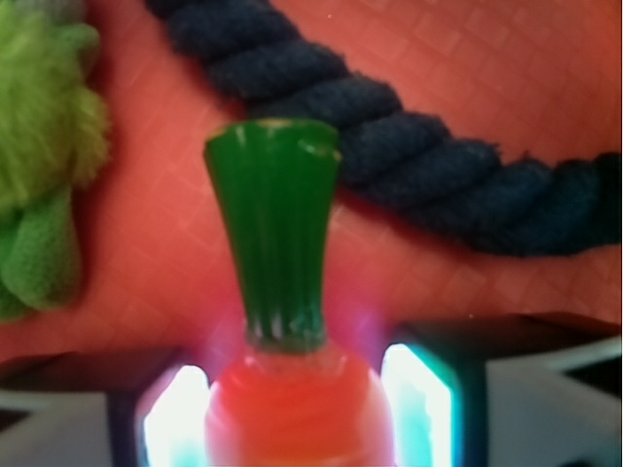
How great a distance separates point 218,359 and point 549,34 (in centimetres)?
9.5

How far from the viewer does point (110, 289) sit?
0.060 m

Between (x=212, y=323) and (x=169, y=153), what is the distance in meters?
0.033

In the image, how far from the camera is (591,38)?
61 mm

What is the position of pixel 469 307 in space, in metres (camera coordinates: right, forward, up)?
(0.034, 0.062, -0.014)

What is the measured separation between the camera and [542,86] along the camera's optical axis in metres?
0.061

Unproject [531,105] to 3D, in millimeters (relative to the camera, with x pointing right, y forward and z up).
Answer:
(48, 61, 27)

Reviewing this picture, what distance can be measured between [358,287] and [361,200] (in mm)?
17

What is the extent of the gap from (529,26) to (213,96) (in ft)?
0.218

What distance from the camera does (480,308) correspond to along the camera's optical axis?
0.205ft

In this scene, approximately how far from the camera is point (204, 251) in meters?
0.060

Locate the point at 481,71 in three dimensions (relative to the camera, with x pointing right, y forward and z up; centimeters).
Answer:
(3.7, 6.0, 3.3)

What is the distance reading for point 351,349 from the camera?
6.2cm

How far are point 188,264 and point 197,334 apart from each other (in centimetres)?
1.4

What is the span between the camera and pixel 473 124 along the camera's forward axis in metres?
0.061

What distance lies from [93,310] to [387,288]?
0.187ft

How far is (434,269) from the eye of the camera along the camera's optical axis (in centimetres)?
6.2

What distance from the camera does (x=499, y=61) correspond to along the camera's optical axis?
6.0cm
